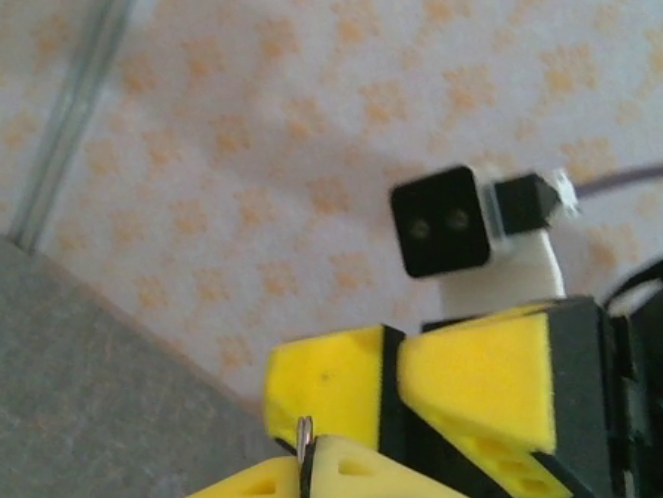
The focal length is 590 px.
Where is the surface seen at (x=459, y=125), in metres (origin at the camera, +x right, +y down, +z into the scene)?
(0.137, -0.131, 0.637)

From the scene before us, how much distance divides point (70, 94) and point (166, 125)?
0.127m

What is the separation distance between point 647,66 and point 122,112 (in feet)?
1.935

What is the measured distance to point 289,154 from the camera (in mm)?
691

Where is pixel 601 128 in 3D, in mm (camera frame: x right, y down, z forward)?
(271, -120, 603)

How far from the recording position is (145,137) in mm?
734

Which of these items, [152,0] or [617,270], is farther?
[152,0]

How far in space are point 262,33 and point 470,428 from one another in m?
0.607

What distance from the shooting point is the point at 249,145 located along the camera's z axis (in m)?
0.701

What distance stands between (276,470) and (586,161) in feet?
1.990

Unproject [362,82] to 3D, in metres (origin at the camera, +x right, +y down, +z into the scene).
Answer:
(0.034, -0.183, 0.651)

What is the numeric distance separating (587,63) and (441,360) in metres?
0.543

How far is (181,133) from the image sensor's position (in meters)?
0.720

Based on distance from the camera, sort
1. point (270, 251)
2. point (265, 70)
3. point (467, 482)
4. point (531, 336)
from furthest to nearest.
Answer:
point (270, 251), point (265, 70), point (467, 482), point (531, 336)

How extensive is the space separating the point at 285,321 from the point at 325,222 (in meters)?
0.141

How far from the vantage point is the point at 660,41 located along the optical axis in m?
0.571

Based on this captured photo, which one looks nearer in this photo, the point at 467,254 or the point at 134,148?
the point at 467,254

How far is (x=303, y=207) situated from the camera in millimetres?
704

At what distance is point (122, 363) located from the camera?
2.258 ft

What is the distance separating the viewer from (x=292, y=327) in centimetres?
74.5

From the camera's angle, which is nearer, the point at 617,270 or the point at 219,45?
the point at 617,270

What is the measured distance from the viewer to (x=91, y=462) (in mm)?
550

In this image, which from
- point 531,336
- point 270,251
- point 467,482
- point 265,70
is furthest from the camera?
point 270,251
